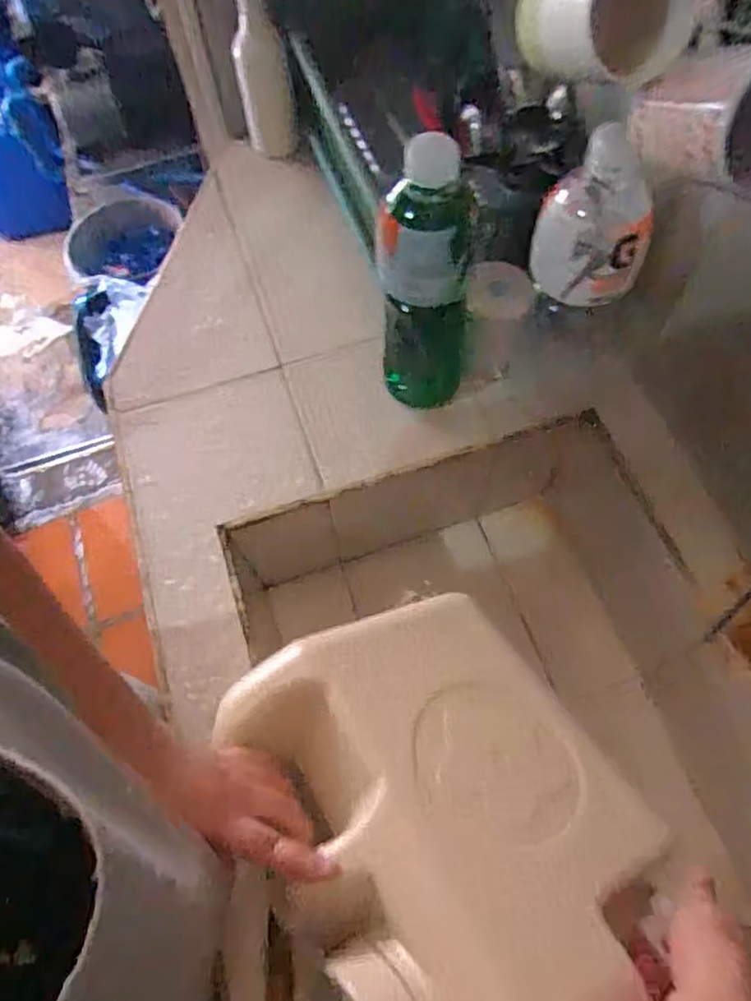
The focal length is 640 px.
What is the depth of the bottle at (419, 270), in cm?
62.4
